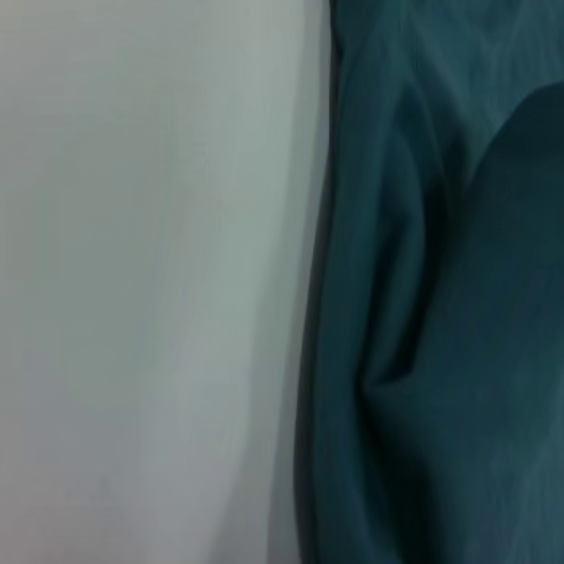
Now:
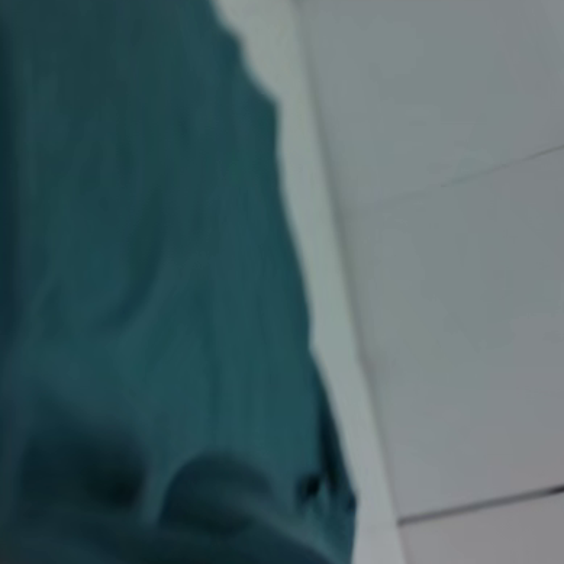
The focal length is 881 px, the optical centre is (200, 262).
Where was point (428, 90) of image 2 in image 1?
out of view
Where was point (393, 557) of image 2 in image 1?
out of view
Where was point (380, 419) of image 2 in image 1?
out of view
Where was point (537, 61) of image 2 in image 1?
out of view
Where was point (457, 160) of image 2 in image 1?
out of view
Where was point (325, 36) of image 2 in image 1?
out of view
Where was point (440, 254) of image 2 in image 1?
out of view
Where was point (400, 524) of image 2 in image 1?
out of view
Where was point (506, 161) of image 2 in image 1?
out of view
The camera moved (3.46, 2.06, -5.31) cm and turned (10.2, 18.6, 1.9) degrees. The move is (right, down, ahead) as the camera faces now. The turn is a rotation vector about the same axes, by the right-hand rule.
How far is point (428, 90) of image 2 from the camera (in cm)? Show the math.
Same point in image 1: out of view, so can't triangulate
Estimated depth ≈ 118.1 cm
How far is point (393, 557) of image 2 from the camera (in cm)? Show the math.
Same point in image 1: out of view, so can't triangulate
Estimated depth ≈ 88.1 cm
